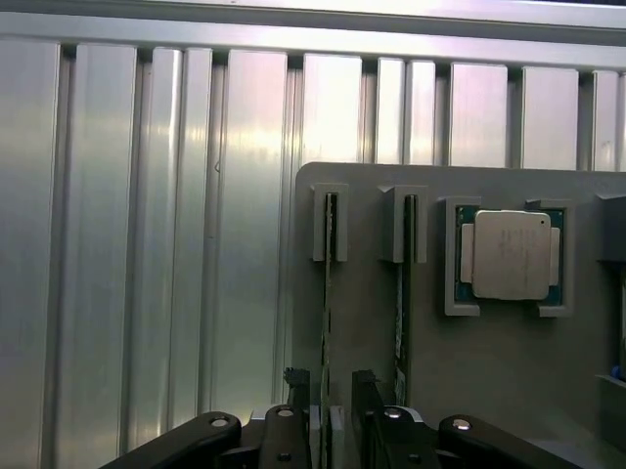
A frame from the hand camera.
(1) Tell me the coordinates of the square silver processor chip in the camera's frame of reference, where the axes are x right, y up, z forward, in cm.
Solution: (9.5, -0.7, 18.4)
